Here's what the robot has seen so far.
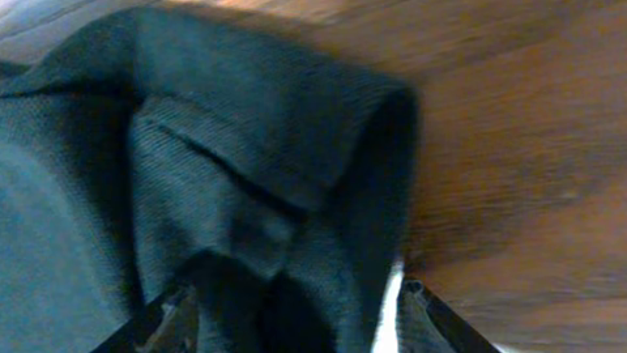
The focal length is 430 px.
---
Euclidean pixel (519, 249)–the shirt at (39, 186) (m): 0.114
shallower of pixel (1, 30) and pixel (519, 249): pixel (519, 249)
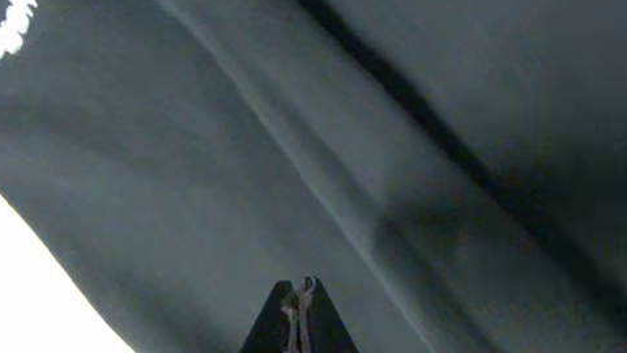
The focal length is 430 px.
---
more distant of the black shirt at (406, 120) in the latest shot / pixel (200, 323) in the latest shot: pixel (200, 323) in the latest shot
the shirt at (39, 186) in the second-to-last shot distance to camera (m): 0.105
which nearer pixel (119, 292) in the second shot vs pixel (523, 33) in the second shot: pixel (523, 33) in the second shot
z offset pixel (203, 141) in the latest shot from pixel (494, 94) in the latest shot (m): 0.029
